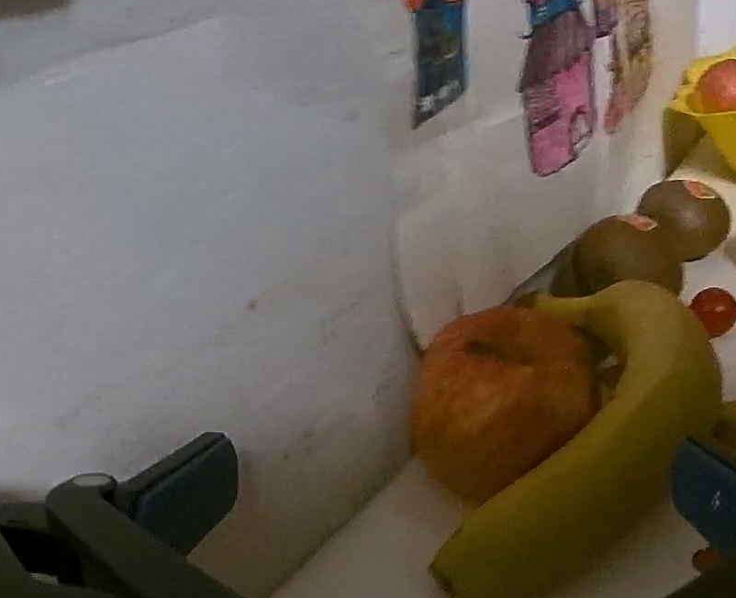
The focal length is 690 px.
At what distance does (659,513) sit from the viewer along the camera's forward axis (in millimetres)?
208

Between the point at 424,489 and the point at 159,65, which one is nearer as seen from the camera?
the point at 159,65

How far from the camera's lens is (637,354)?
21.0cm

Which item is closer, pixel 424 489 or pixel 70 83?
pixel 70 83

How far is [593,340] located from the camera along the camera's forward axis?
9.08 inches

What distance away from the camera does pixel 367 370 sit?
0.728ft

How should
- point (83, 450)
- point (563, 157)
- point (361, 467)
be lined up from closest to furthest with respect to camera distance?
point (83, 450) → point (361, 467) → point (563, 157)

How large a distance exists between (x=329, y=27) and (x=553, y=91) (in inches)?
6.00

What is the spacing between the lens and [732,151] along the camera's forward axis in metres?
0.480

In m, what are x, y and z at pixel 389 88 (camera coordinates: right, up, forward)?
(0.006, 0.064, 0.201)

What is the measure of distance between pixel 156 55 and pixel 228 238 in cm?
4.8

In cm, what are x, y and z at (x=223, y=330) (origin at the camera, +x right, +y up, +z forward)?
(-3.6, -0.8, 16.7)

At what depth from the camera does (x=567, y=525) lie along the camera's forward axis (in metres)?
0.174

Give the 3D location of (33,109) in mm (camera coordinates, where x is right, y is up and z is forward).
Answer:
(-63, 34, 112)

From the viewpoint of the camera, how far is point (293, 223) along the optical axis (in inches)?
7.08

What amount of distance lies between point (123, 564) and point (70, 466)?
0.224ft

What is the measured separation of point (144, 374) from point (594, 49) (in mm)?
273

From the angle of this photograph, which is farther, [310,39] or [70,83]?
[310,39]

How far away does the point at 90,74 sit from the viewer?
4.75 inches

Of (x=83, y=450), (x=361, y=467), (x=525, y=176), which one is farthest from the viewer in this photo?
(x=525, y=176)

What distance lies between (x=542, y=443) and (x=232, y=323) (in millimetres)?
98

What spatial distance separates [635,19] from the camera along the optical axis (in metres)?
0.384

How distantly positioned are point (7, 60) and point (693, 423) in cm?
20.1
